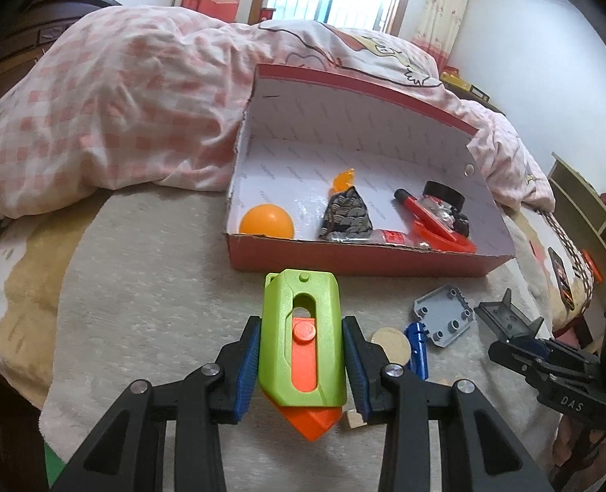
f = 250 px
Q: what's the gap in depth from the orange ball at pixel <266, 224> to the red marker at pixel <417, 206>
(in cm) Answer in JSON.
A: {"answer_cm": 6.5}
Q: Looking at this photo, is the pink checked quilt at pixel <114, 109> or the point at <231, 410> farther from where the picture was taken? Answer in JSON.
A: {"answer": "pink checked quilt at pixel <114, 109>"}
Q: How far off is the red box at pixel <356, 264> from whoever took this picture? (in cm) Answer in JSON.
A: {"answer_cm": 17.4}
Q: How far from the camera would you say the point at <238, 200> is? (in cm) Answer in JSON.
A: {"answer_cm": 20.3}
Q: How far does the camera sit from the point at <158, 395>? (in cm) Answer in JSON.
A: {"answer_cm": 6.2}
Q: Say which is nearer to the lens: the dark patterned pouch at pixel <346, 218> or the point at <384, 398>. Answer in JSON.
A: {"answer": "point at <384, 398>"}
Q: depth check: the point at <269, 467> beyond the point at <221, 173>? Answer in JSON.
A: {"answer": false}
Q: What's the distance between the orange ball at pixel <266, 224> and the point at <231, 410>? (in cm) Answer in JSON.
A: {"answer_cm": 11.8}
